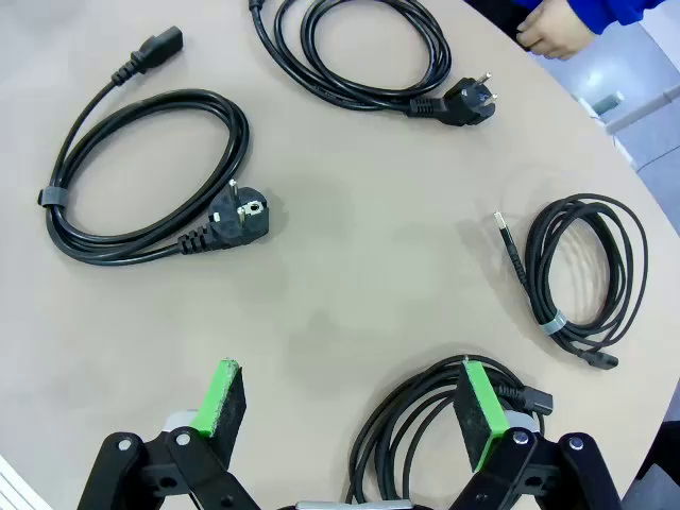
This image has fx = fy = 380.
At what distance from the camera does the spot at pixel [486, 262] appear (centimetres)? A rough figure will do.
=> 28cm
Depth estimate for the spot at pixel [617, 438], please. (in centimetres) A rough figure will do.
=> 29cm
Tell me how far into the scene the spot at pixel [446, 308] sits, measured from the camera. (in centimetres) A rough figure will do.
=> 27cm
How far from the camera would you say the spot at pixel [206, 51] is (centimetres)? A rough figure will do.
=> 26cm
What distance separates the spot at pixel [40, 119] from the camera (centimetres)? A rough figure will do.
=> 23cm
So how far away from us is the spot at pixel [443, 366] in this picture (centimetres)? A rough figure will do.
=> 26cm
